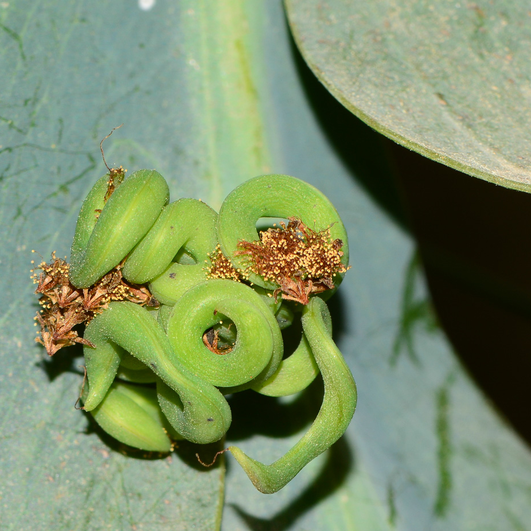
Query: Tell me how wide the spiral pod coil at pixel (207, 313) is.
Result: 19 millimeters
Query: What's the distance from my viewpoint to the coiled green seed pod at pixel (326, 413)?
Result: 65 millimeters
Query: Compute the depth of the brown dried stamen at pixel (77, 301) in camera coordinates.
Result: 67 millimeters
